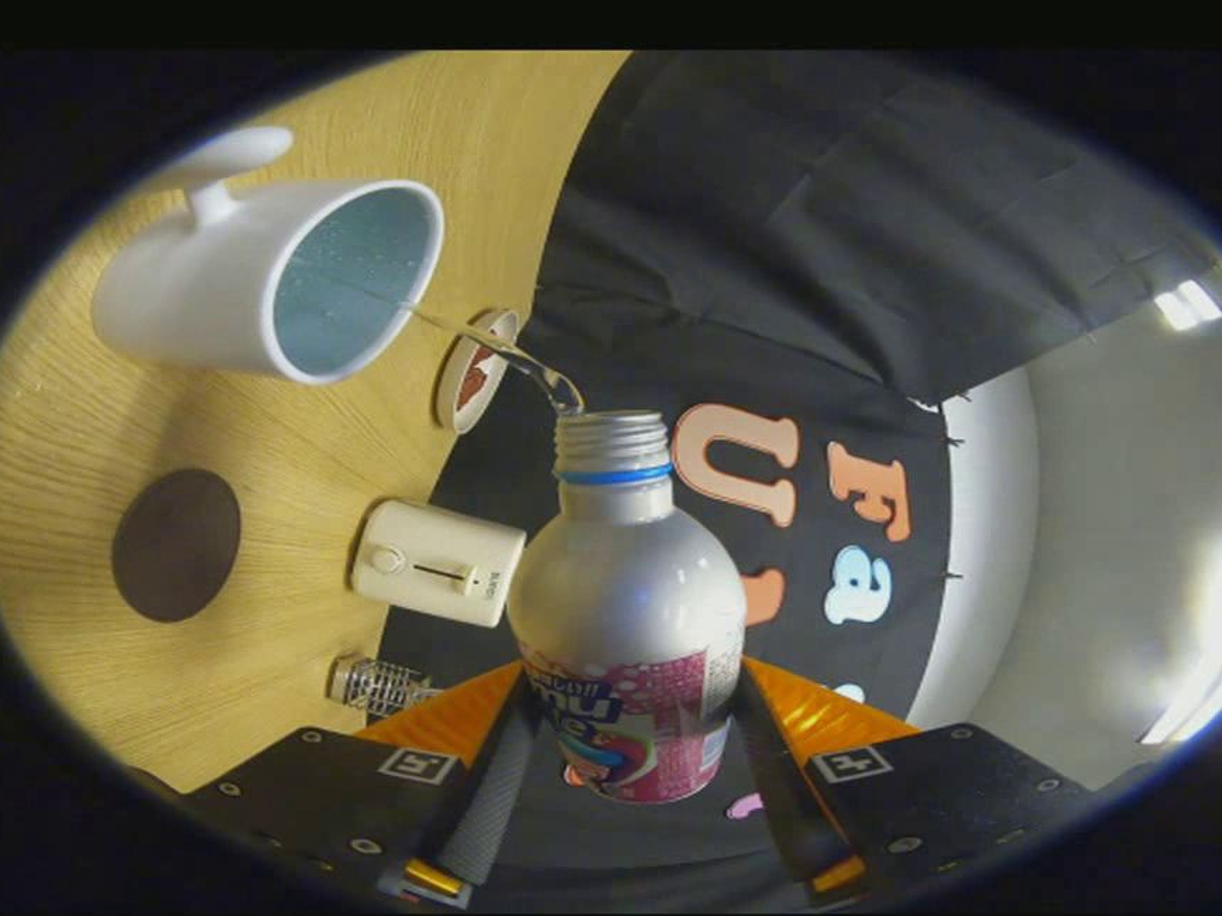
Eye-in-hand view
(1) How wide should I open the fingers to get around the bottle located at (628, 586)? Tell me briefly.
Solution: Around 2.4 inches across.
(2) Tell me the distance from the viewpoint to the bottle located at (628, 586). Tell me briefly.
Solution: Somewhere near 4.1 inches.
